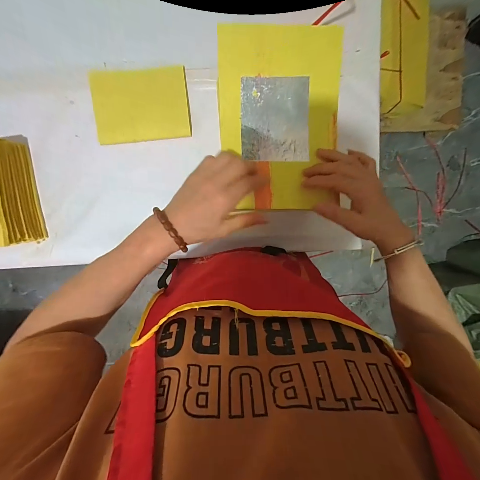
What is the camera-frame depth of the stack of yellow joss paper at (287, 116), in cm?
31.3
